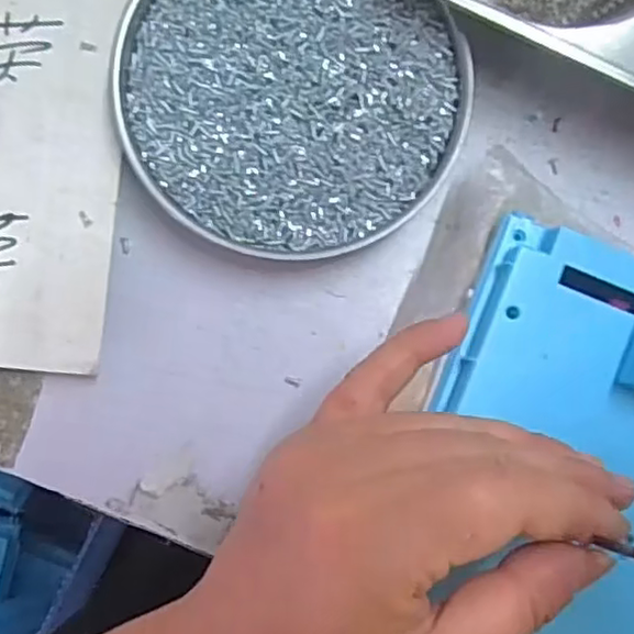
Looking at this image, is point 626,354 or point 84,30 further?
point 84,30

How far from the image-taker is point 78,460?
29.3 centimetres

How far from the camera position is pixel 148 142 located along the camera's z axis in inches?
11.01

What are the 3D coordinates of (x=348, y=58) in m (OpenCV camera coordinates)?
(0.013, -0.103, 0.290)

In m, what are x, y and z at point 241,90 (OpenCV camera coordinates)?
(-0.030, -0.090, 0.288)

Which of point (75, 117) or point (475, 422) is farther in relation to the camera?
point (75, 117)

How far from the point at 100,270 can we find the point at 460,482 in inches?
7.09

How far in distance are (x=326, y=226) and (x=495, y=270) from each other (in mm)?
71

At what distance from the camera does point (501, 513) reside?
6.54 inches

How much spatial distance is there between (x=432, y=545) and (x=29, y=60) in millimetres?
252

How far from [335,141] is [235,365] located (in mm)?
100

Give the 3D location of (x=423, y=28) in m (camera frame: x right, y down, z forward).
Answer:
(0.042, -0.114, 0.287)

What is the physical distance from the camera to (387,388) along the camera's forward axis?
22.1 centimetres

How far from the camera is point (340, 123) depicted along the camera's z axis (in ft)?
0.952

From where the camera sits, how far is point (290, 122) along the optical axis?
11.44 inches

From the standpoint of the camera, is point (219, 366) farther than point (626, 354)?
Yes

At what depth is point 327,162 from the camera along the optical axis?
29.0cm

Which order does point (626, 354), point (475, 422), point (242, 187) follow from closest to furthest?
point (475, 422) < point (626, 354) < point (242, 187)

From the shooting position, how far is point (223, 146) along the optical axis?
0.937 ft

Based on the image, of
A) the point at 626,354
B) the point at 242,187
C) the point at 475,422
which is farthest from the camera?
the point at 242,187

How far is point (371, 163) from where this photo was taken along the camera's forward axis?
289 mm

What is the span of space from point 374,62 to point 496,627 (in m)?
0.213
